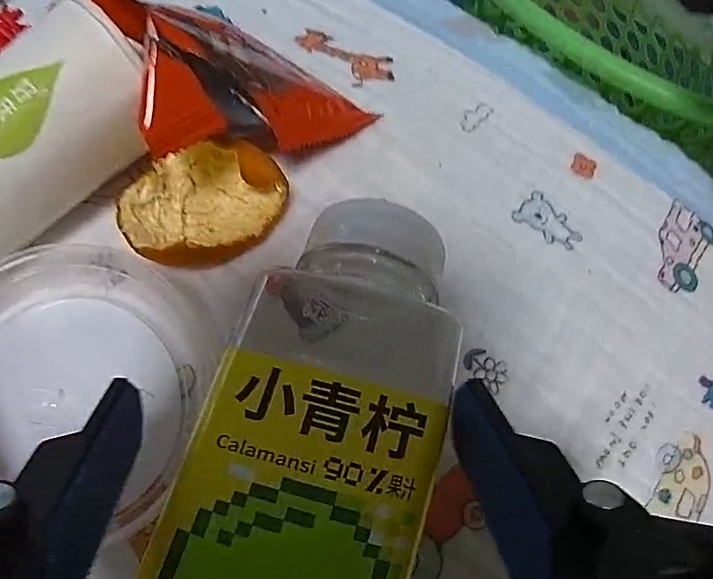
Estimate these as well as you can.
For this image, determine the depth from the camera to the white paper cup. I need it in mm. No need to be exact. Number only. 133
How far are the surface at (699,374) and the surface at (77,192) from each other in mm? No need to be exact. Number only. 222
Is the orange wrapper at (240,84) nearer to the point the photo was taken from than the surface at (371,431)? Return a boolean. false
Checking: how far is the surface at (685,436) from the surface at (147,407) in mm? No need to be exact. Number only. 175
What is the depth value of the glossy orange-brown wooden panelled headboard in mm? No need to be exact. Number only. not in the image
